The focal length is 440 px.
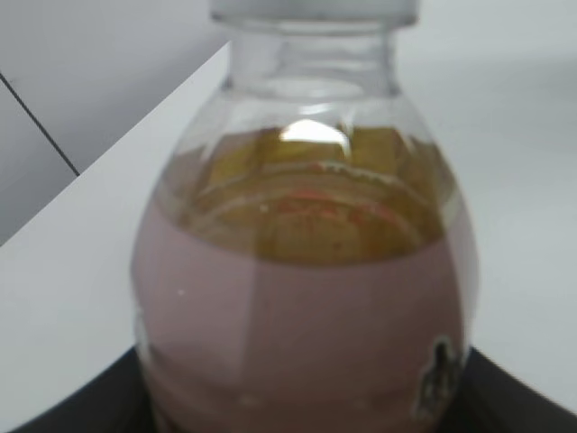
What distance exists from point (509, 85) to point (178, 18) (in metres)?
0.44

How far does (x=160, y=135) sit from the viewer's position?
1.644 feet

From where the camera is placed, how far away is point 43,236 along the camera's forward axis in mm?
418

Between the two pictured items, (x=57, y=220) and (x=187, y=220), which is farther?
(x=57, y=220)

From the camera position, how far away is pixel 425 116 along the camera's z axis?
0.37 m

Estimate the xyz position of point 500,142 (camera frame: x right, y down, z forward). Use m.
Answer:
(0.154, -0.042, 0.324)

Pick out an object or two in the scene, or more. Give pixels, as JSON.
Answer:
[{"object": "bottle", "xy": [307, 298]}]

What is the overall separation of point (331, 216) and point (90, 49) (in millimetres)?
382

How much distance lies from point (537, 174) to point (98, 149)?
1.587 ft

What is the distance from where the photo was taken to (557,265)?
240 millimetres

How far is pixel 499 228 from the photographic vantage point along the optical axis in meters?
0.27

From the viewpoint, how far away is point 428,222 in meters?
0.30

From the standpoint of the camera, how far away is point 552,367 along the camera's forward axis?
0.20 meters

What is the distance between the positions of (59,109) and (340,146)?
335 millimetres

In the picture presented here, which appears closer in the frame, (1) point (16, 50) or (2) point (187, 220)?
(2) point (187, 220)

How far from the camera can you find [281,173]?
0.38 metres

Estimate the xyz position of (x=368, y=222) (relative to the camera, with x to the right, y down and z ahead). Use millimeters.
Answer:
(58, 15, 320)

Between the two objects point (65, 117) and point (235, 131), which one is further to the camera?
point (65, 117)
